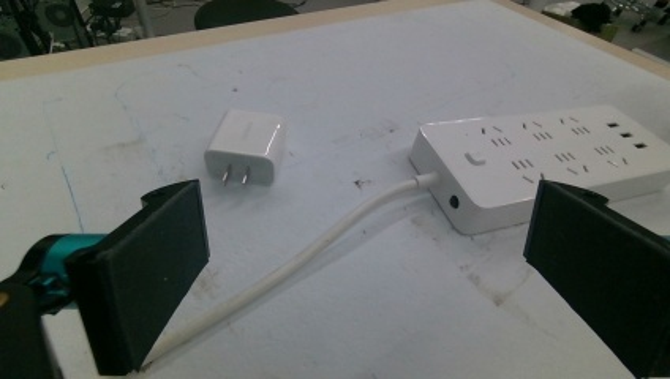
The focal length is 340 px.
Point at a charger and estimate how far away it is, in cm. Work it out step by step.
Pixel: (245, 150)
Edge pixels: (211, 143), (281, 153)
Span in pixels = √((281 − 211)² + (153 − 143)²) = 71 px
Actual span ≈ 4.6 cm
Distance = focal length × actual span ÷ span in pixels = 340 × 4.6 ÷ 71 = 22.0 cm
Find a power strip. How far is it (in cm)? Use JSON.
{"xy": [582, 147], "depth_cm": 27.2}
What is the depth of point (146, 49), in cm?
35.1
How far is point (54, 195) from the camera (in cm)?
21.6
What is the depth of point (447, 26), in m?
0.492
